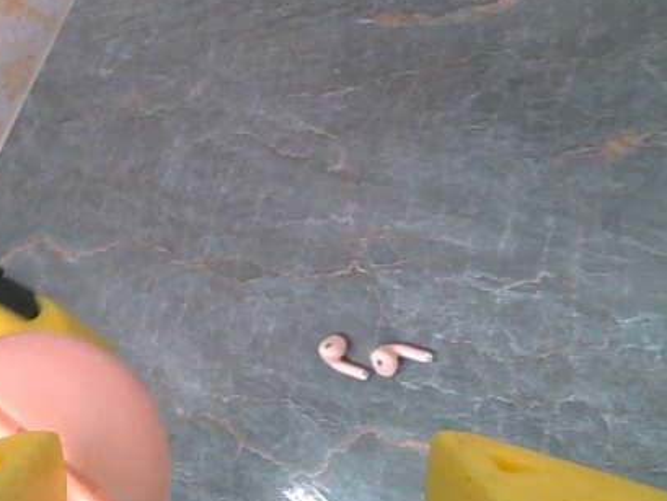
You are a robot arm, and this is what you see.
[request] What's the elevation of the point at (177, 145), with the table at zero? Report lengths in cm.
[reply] 0.0
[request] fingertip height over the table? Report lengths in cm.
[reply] 25.6
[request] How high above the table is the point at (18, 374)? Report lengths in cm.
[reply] 26.6
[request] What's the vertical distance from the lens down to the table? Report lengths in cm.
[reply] 33.6
